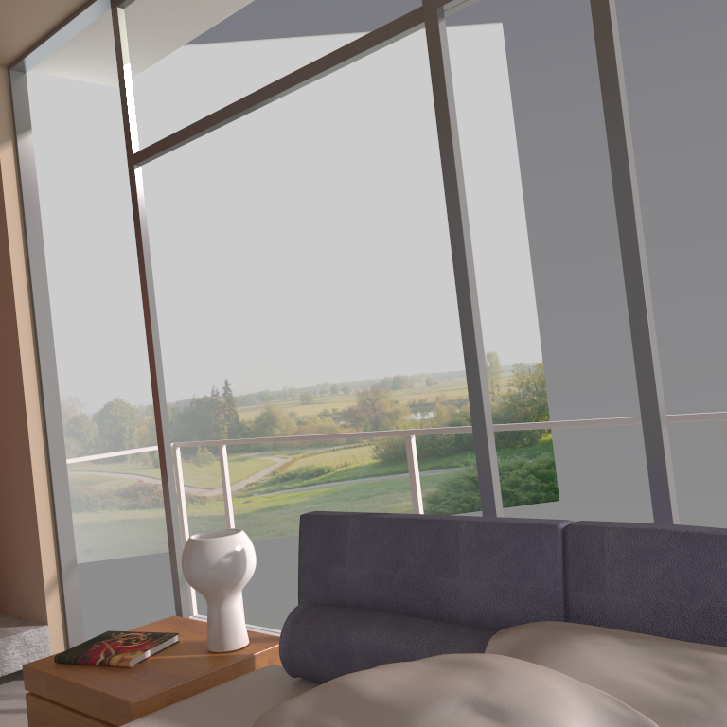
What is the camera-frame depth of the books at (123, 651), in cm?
259.6
